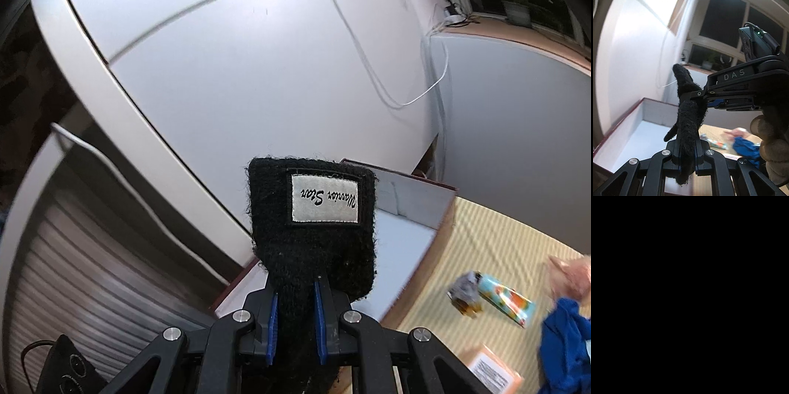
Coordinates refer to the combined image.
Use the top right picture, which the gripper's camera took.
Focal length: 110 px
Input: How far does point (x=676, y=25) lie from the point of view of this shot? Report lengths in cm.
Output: 59.0cm
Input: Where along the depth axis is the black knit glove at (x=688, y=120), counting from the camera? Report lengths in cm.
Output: 10.5cm
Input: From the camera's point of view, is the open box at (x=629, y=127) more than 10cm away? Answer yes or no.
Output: yes
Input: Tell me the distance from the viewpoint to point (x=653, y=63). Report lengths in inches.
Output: 14.8in
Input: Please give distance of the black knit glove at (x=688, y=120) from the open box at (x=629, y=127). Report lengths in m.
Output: 0.246m
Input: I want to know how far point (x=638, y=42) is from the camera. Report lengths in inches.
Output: 8.8in
